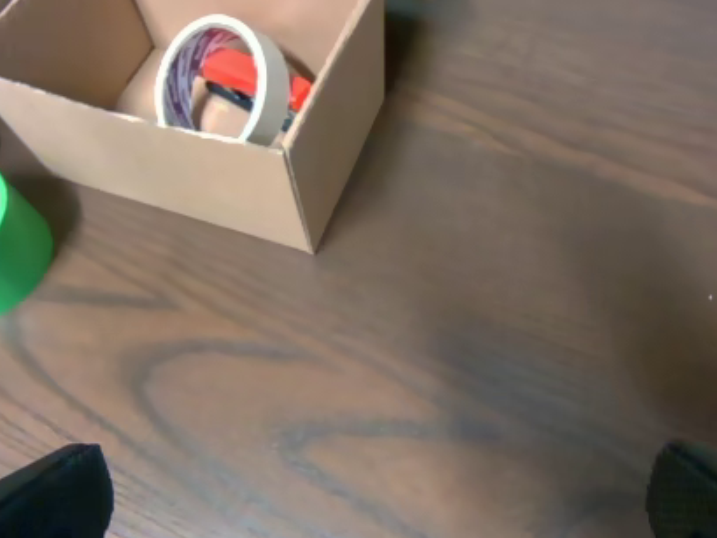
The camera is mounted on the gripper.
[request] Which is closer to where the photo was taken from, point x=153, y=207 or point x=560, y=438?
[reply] point x=560, y=438
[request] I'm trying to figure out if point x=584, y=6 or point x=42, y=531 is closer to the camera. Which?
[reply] point x=42, y=531
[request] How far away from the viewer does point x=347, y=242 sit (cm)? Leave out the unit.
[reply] 35.4
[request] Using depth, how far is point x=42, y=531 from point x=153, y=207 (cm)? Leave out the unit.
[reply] 31.8
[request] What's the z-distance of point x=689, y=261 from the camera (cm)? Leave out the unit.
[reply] 33.4
